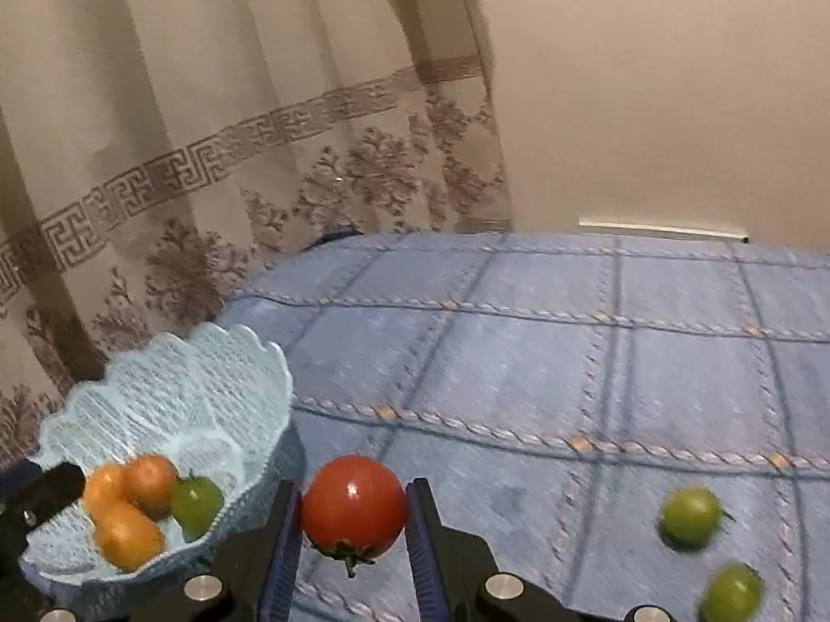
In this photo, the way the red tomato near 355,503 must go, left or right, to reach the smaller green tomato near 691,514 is right.
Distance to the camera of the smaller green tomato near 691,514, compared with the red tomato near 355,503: farther.
